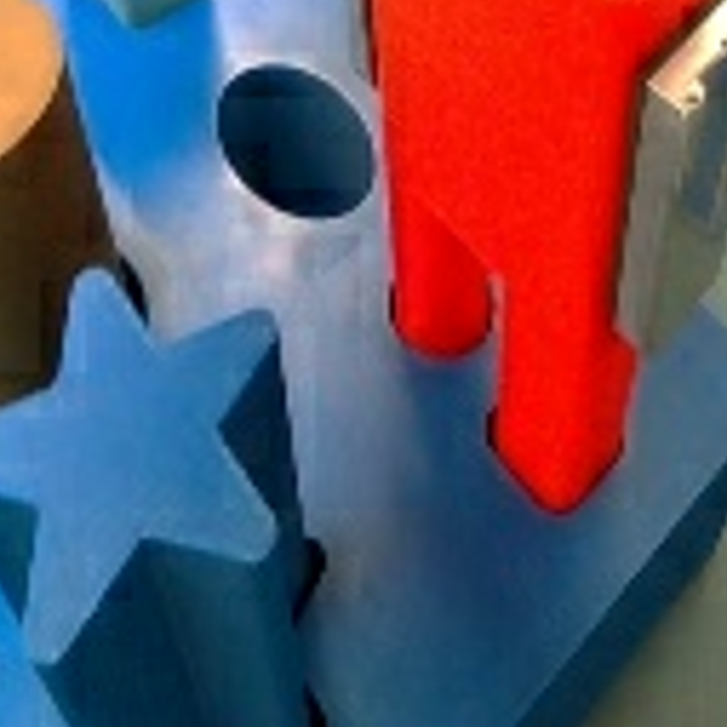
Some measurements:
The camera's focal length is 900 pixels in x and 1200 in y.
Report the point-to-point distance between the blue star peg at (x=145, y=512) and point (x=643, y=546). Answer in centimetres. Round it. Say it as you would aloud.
Nine centimetres
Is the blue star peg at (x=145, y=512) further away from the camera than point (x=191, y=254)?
No
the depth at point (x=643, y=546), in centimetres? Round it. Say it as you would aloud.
Sixteen centimetres
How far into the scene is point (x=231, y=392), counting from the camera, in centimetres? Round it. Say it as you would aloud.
Twelve centimetres
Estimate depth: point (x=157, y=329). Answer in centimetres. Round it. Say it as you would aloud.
Nineteen centimetres
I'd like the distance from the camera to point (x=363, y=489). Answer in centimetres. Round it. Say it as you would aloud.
Seventeen centimetres
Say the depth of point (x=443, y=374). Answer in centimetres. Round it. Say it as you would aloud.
Eighteen centimetres
